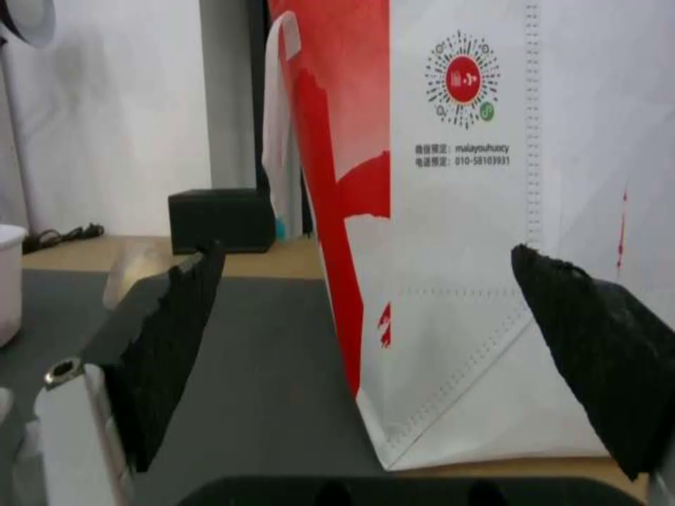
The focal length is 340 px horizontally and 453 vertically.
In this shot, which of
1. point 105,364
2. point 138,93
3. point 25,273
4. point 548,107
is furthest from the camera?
point 138,93

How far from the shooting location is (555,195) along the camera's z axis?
207 mm

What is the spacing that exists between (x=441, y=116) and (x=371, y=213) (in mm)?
61

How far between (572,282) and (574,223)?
144mm

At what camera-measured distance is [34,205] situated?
93.8cm

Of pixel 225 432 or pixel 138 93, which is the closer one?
pixel 225 432

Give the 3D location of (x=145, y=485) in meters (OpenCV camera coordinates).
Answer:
(-0.132, 0.120, 0.231)

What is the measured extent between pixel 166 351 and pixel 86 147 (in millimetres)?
1038

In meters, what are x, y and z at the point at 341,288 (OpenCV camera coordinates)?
(0.002, 0.020, 0.256)

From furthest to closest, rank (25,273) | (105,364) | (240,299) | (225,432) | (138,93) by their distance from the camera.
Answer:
(138,93)
(25,273)
(240,299)
(225,432)
(105,364)

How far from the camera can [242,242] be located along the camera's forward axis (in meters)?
0.72

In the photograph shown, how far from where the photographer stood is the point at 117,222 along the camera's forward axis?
0.90 m

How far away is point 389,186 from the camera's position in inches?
8.41

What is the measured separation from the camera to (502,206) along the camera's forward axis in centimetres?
20.8

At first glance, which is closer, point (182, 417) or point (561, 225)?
point (561, 225)

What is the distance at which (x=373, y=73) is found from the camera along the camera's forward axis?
0.21 metres

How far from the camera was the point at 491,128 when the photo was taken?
0.675 ft

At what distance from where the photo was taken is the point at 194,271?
3.98 inches

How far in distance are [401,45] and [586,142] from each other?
0.12 meters

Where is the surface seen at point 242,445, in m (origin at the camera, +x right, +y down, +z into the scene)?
(-0.074, 0.111, 0.261)

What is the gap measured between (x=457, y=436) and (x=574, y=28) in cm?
20.2

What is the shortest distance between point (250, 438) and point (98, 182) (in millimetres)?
881

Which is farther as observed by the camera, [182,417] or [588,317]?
[182,417]
